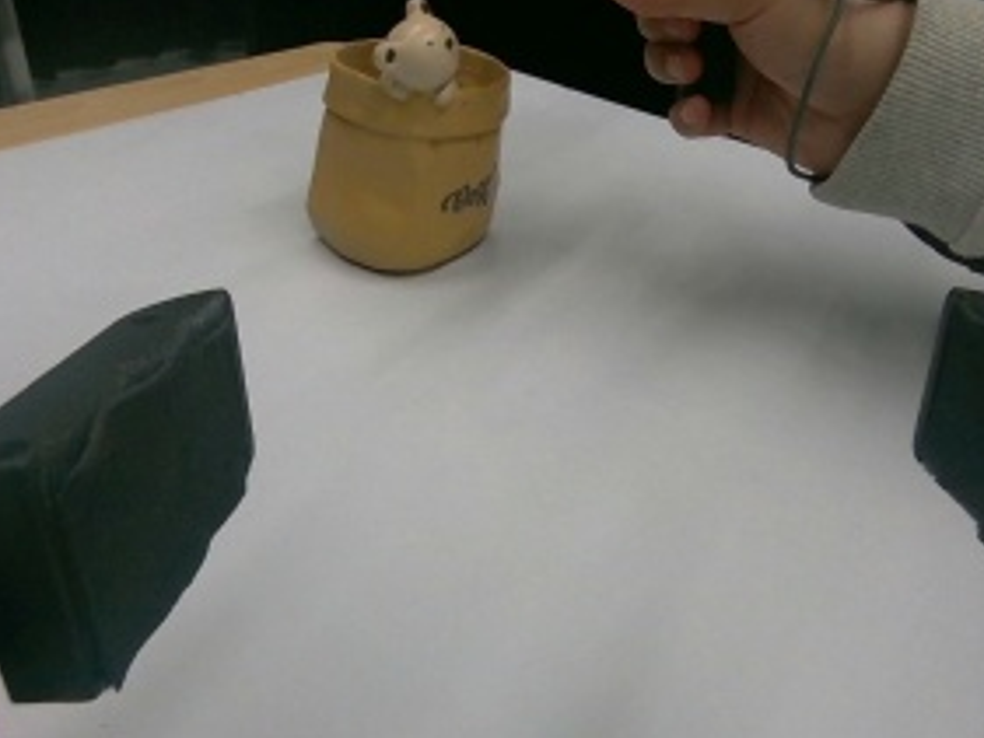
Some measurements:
Ignore everything else; how wide is the figurine at (418, 50)?
28 millimeters
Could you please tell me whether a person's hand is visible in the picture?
Yes, a person's hand is visible at the upper right.
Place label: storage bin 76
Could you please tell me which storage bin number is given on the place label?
The label gives storage bin 76.
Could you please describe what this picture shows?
A yellowish sack-shaped container with a small pale animal figure at its rim stands on a white surface, with a person's hand nearby and dark gripper jaws at the left and right edges.
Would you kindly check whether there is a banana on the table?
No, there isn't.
